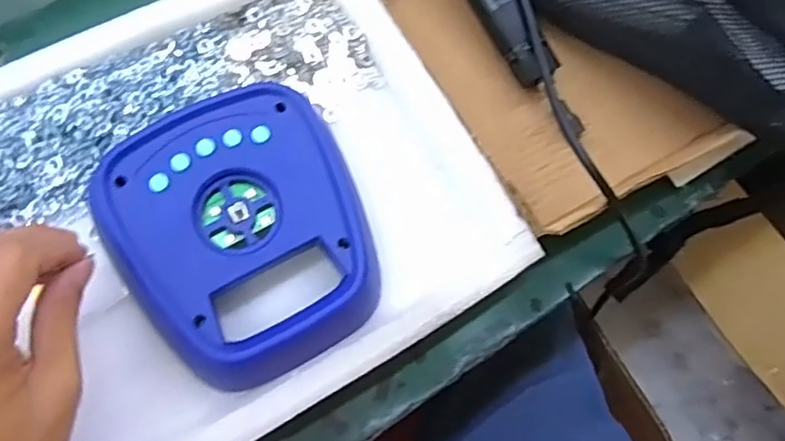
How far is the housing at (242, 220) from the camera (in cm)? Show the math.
Edge pixels: (176, 111), (310, 359)
Actual size ≈ 18.2 cm
Size in the image = sqrt((310 - 176)^2 + (359 - 111)^2) = 282 px
Focal length ≈ 610 px
Distance = focal length * actual size / size in the image = 610 * 18.2 / 282 = 39.4 cm
